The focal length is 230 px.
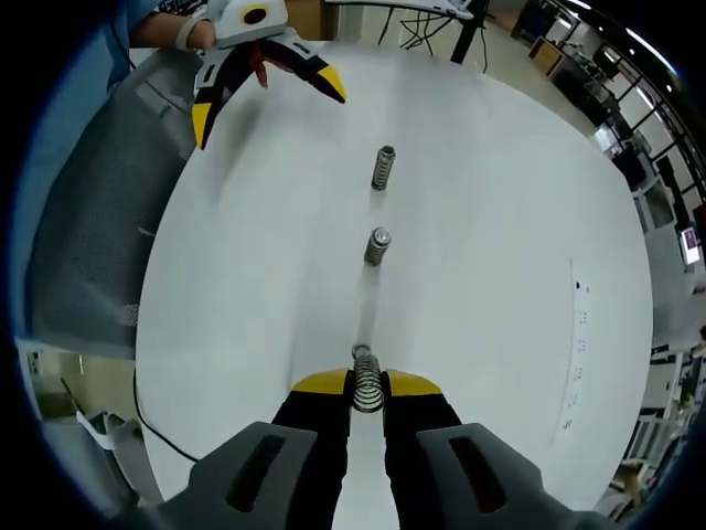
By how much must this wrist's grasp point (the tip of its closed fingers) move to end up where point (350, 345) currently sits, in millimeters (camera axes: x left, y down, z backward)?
(15, 4, -73)

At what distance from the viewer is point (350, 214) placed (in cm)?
22.7

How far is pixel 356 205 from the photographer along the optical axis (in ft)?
0.75

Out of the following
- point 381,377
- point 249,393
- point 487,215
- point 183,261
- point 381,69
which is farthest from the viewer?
point 381,69

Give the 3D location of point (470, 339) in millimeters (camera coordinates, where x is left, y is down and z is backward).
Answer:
(-107, 68, -207)

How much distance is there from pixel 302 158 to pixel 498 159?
0.875ft

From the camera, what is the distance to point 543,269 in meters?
0.23

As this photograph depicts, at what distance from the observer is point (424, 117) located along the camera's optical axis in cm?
27.4

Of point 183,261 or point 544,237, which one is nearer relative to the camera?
point 183,261

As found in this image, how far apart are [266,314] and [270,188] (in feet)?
0.43

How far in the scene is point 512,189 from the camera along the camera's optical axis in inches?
10.15

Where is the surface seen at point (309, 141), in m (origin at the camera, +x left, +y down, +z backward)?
(0.064, -0.154, -0.246)

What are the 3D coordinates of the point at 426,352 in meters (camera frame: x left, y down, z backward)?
(-0.059, 0.076, -0.201)

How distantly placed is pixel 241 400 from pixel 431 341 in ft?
0.62

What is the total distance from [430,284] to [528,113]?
47.9 centimetres

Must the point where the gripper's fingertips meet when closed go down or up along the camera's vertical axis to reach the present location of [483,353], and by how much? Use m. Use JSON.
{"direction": "down", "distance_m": 0.023}

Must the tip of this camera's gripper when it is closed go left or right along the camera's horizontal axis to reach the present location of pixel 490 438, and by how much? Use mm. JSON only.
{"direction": "right", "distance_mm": 34}

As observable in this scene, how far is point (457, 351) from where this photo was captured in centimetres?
20.4

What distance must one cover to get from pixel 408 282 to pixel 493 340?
112mm

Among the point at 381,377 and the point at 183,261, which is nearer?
the point at 381,377

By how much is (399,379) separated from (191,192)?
0.972ft

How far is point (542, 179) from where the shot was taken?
0.27m

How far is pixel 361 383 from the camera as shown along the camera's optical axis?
0.356 feet

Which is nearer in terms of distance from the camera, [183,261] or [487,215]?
[183,261]

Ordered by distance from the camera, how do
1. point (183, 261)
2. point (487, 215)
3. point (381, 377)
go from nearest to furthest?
1. point (381, 377)
2. point (183, 261)
3. point (487, 215)

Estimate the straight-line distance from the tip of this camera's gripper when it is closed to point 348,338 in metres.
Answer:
0.08

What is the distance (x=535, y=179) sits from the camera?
10.65 inches
